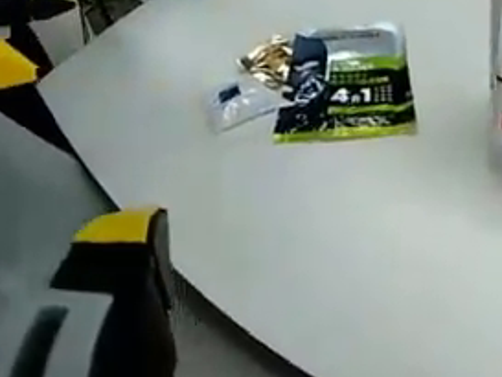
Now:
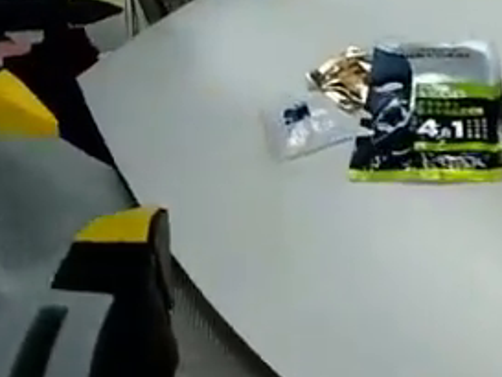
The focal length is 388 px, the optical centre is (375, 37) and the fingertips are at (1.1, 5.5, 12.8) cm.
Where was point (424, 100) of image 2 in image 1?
[337, 74]
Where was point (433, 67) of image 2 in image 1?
[346, 46]
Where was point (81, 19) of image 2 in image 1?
[45, 14]
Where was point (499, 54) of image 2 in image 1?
[405, 31]
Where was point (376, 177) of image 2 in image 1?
[295, 138]
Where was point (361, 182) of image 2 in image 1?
[283, 144]
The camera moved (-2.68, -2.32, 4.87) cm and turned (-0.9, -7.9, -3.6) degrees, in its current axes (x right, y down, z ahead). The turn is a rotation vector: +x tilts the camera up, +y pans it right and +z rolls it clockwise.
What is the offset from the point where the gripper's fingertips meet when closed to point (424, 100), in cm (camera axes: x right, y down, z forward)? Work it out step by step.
Match in image 1: (337, 74)
Lens distortion: small
With the camera's turn undone = (337, 74) rotated by (0.9, 7.9, 3.6) degrees = (389, 67)
Shift in x = 389 - 424 = -35 px
Pixels from centre = 389 - 375 = 14 px
Depth = (focal length * move right - pixels from centre * move ahead) / shift = (388 * (-2.68) - 14 * 4.87) / (-35) = (-1039.84 - 68.18) / (-35) = -1108.02 / (-35) = 31.7 cm
Right of the camera = (x - centre x) * depth / focal length = (424 - 375) * 31.7 / 388 = 4.0 cm
Down from the camera = (y - centre y) * depth / focal length = (100 - 37) * 31.7 / 388 = 5.1 cm
Offset = (right, down, depth) - fingertips = (4.0, 5.1, 31.7) - (1.1, 5.5, 12.8) = (2.9, -0.4, 18.9) cm
If I closed now, would that point be between the fingertips? no
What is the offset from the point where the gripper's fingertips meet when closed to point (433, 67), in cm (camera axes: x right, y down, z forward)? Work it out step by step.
Match in image 1: (346, 46)
Lens distortion: small
With the camera's turn undone = (346, 46) rotated by (0.9, 7.9, 3.6) degrees = (399, 40)
Shift in x = 399 - 433 = -34 px
Pixels from centre = 399 - 375 = 24 px
Depth = (focal length * move right - pixels from centre * move ahead) / shift = (388 * (-2.68) - 24 * 4.87) / (-34) = (-1039.84 - 116.88) / (-34) = -1156.72 / (-34) = 34.0 cm
Right of the camera = (x - centre x) * depth / focal length = (433 - 375) * 34.0 / 388 = 5.1 cm
Down from the camera = (y - centre y) * depth / focal length = (67 - 37) * 34.0 / 388 = 2.6 cm
Offset = (right, down, depth) - fingertips = (5.1, 2.6, 34.0) - (1.1, 5.5, 12.8) = (4.0, -2.9, 21.2) cm
If I closed now, would that point be between the fingertips? no
